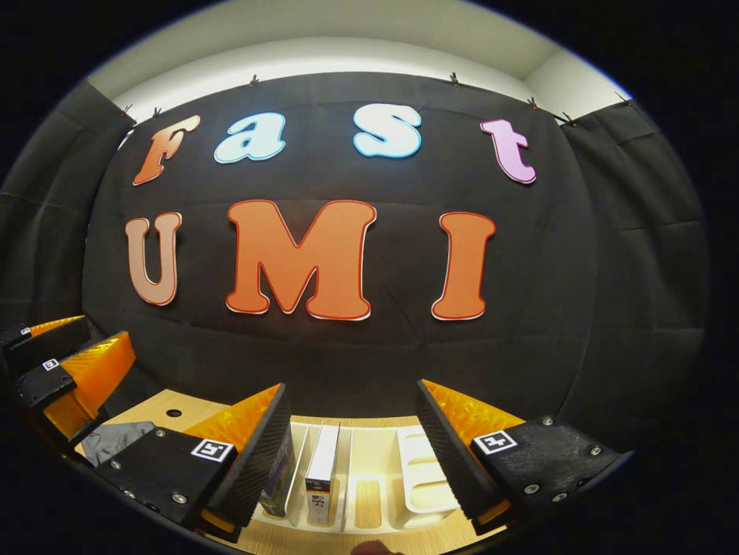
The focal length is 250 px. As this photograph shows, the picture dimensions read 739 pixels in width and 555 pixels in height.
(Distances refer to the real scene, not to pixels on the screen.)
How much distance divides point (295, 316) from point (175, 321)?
1.305ft

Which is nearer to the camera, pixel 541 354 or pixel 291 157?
pixel 291 157

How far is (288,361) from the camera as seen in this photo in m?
0.589

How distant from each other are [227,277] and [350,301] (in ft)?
1.046

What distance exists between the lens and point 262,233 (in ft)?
1.735

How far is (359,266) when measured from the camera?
55.0 centimetres

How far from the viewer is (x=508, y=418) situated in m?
0.085

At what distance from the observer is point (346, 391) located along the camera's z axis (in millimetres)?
616

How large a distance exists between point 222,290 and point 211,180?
1.126 feet

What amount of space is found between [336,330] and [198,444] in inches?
20.82

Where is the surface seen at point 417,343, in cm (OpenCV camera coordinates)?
(12.5, 18.8, 59.8)

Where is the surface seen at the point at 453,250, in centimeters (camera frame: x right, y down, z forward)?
(20.1, -7.2, 56.4)

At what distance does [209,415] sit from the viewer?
1.714 feet

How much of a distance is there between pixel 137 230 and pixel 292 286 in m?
0.590

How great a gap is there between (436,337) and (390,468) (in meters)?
0.377

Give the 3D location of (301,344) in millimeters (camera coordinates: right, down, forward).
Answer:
(-169, 190, 581)

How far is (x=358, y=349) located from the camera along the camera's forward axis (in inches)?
23.28

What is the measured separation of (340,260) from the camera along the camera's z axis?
1.788 ft

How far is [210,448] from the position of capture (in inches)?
2.15
